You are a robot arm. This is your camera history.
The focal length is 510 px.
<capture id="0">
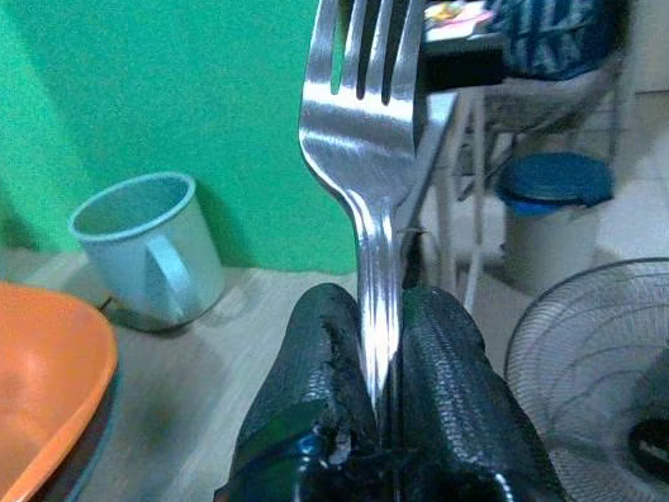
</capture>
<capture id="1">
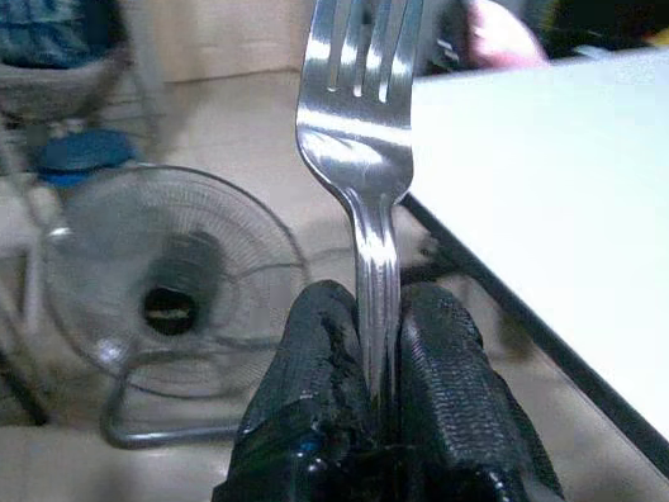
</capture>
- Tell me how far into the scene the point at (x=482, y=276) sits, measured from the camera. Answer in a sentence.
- The distance from the camera to the point at (x=482, y=276) comes out to 33.8 cm.
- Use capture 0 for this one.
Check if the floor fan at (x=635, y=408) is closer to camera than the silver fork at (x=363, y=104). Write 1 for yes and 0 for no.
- 0
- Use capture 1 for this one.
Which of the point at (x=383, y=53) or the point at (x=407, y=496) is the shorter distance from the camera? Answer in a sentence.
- Of the point at (x=383, y=53) and the point at (x=407, y=496), the lower depth value goes to the point at (x=407, y=496).
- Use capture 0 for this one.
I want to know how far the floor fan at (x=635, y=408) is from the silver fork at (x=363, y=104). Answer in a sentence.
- The Euclidean distance from the floor fan at (x=635, y=408) to the silver fork at (x=363, y=104) measures 64.6 cm.
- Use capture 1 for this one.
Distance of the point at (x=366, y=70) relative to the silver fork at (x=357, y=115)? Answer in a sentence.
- The estimated distance from the point at (x=366, y=70) to the silver fork at (x=357, y=115) is 1.2 cm.
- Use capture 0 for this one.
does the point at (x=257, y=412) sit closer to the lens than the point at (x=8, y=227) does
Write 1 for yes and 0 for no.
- 1
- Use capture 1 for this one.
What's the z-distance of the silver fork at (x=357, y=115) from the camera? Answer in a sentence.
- The range from the camera to the silver fork at (x=357, y=115) is 11.8 cm.
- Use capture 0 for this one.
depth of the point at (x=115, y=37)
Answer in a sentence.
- In camera coordinates, the point at (x=115, y=37) has a depth of 31.1 cm.
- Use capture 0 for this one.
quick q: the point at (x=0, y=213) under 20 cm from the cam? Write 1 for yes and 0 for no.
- 0
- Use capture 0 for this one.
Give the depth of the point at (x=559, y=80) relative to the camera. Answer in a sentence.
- The camera is separated from the point at (x=559, y=80) by 118.6 cm.
